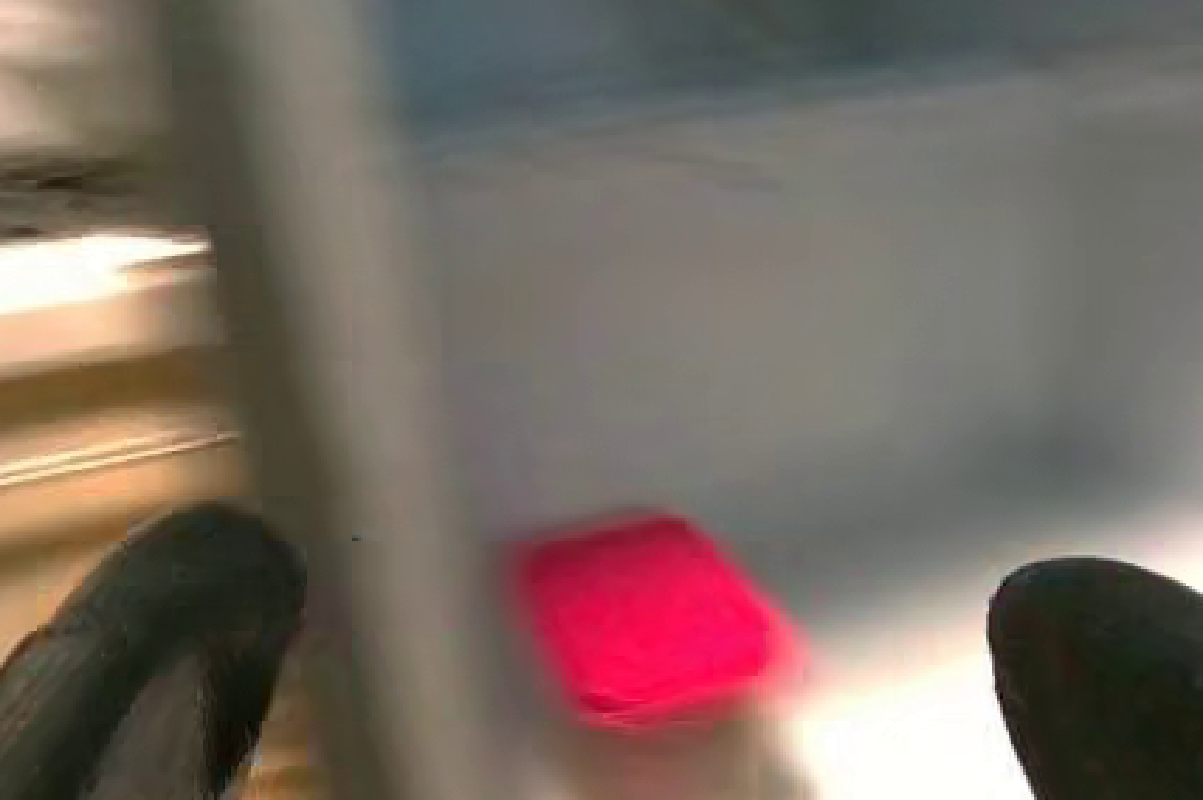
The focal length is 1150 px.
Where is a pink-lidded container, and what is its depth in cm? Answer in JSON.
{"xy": [666, 652], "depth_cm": 30.2}
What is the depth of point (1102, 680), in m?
0.084
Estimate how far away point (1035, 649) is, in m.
0.094
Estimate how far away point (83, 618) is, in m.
0.076
